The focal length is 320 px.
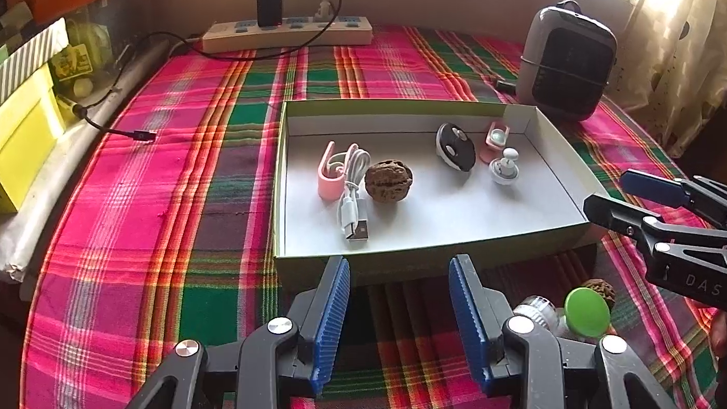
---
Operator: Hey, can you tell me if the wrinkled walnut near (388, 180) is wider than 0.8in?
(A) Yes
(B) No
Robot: A
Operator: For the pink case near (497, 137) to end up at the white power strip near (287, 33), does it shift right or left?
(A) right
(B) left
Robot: B
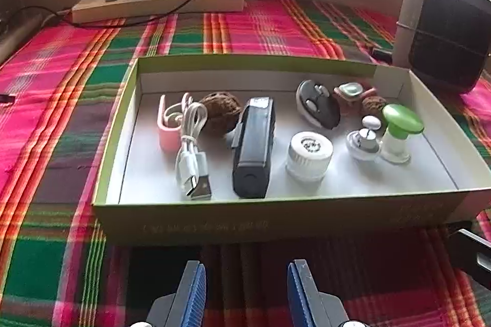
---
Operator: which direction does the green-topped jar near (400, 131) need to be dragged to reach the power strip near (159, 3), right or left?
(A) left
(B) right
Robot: A
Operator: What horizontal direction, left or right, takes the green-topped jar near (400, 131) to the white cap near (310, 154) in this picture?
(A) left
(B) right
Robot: A
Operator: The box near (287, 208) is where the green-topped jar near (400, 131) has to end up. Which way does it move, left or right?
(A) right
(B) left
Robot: B
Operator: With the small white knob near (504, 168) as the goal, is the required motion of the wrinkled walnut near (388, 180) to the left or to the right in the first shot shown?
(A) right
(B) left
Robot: A
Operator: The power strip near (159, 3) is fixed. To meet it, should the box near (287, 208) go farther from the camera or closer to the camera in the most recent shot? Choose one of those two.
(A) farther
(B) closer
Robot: A
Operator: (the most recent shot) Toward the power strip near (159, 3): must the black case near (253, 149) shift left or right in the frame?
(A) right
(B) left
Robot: B
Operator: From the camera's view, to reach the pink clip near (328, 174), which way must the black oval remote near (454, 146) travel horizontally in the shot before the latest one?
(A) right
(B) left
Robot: B
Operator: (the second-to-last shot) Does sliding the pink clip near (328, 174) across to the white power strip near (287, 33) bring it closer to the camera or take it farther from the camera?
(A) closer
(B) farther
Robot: B
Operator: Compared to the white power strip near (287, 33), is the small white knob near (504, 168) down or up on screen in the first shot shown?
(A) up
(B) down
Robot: B
